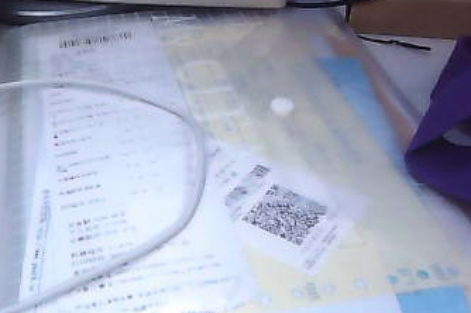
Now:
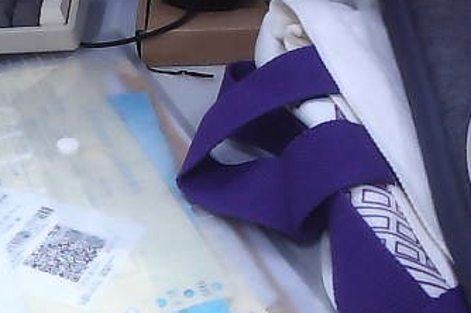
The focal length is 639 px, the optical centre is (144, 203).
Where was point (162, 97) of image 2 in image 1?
[375, 67]
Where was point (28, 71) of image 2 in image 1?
[232, 26]
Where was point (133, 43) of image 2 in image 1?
[341, 6]
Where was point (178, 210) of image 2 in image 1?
[404, 187]
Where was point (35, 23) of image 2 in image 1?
out of view
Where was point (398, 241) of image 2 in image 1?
out of view
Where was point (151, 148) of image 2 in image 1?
[369, 119]
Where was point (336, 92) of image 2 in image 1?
out of view
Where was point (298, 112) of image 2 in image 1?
out of view
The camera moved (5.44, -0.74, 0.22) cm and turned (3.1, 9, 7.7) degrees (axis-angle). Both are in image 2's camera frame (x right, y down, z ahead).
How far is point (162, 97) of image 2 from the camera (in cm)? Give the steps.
Same point in image 1: (375, 67)
Lens distortion: small
Corrected for the turn = (375, 67) rotated by (-3.1, -9, -7.7) degrees = (249, 86)
Shift in x = 249 - 162 = 87 px
Pixels from centre = 249 - 144 = 105 px
Depth = (focal length * move right - pixels from centre * move ahead) / shift = (639 * 5.44 - 105 * 0.22) / 87 = (3476.16 - 23.1) / 87 = 3453.06 / 87 = 39.7 cm
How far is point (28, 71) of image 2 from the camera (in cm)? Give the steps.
Same point in image 1: (232, 26)
Lens distortion: small
Corrected for the turn = (232, 26) rotated by (-3.1, -9, -7.7) degrees = (109, 60)
Shift in x = 109 - 28 = 81 px
Pixels from centre = 109 - 144 = -35 px
Depth = (focal length * move right - pixels from centre * move ahead) / shift = (639 * 5.44 - (-35) * 0.22) / 81 = (3476.16 - (-7.7)) / 81 = 3483.86 / 81 = 43.0 cm
